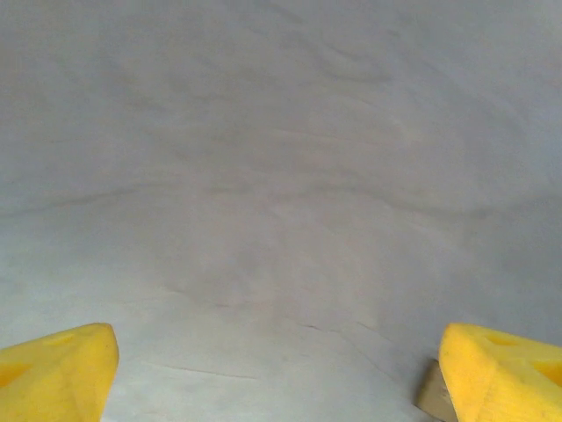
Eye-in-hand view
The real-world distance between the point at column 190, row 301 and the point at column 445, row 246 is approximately 0.220m.
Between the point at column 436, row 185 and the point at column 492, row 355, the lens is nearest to the point at column 492, row 355.
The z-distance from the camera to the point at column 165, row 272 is 0.259m.
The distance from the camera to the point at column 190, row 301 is 0.259m.
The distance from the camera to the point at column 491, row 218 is 0.314m.
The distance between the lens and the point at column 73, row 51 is 0.279m.
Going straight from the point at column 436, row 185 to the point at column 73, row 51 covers 0.331m.
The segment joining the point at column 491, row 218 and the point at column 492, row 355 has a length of 0.285m.
